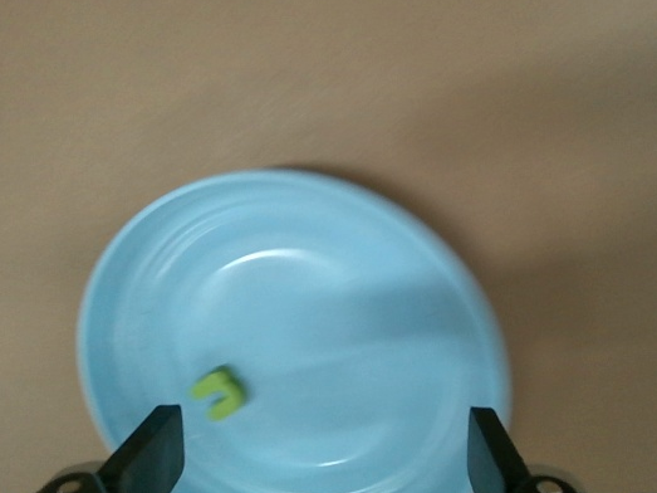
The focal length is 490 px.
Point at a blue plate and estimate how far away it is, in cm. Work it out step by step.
Position in the image: (292, 277)
Edge pixels: (79, 358), (505, 358)
Span in pixels = 505 − 79 = 426 px
Real span ≈ 19.8 cm
Depth = focal length × real span / span in pixels = 490 × 19.8 / 426 = 22.8 cm
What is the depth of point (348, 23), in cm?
20.1
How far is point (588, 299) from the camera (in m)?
0.213
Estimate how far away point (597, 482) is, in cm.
23.5
